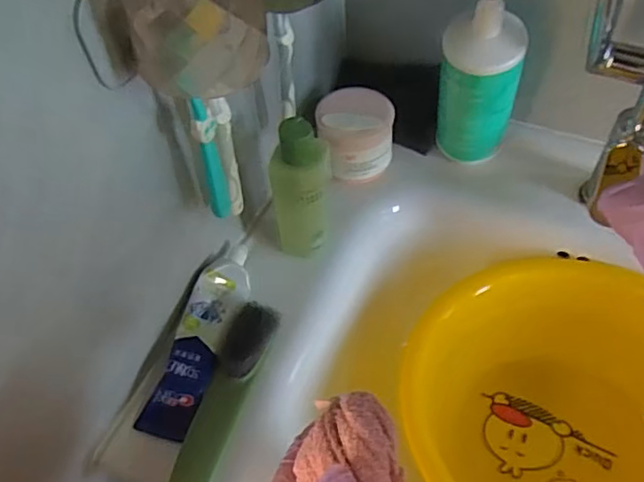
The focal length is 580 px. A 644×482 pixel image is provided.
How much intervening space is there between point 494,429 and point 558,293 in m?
0.147

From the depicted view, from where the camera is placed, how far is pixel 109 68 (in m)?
0.326

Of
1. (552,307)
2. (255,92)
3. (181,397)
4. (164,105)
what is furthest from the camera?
(552,307)

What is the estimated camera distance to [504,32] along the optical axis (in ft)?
1.550

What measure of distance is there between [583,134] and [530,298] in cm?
17.4

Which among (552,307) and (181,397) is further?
(552,307)

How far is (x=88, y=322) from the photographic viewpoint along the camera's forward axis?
15.30 inches

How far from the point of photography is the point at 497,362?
0.578 meters

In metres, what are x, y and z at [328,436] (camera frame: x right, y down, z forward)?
(0.003, 0.098, 0.289)

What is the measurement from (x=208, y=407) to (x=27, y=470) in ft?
0.415

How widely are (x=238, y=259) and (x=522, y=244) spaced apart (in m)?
0.281

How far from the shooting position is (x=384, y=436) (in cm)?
29.4

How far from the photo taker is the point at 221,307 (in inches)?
19.35

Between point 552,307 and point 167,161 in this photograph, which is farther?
point 552,307

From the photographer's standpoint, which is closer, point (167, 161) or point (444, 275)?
point (167, 161)

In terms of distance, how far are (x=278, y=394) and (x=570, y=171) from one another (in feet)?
1.140

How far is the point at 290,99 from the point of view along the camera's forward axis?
48.2 centimetres

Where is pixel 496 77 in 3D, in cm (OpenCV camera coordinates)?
(14.7, -13.8, 48.7)

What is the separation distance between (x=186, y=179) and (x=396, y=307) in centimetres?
25.2

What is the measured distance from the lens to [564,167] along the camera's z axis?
22.08 inches

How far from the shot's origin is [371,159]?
0.562 metres

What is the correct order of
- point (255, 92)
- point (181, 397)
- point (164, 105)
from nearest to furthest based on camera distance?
point (164, 105), point (181, 397), point (255, 92)

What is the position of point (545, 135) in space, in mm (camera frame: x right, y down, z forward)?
(231, -109, 598)
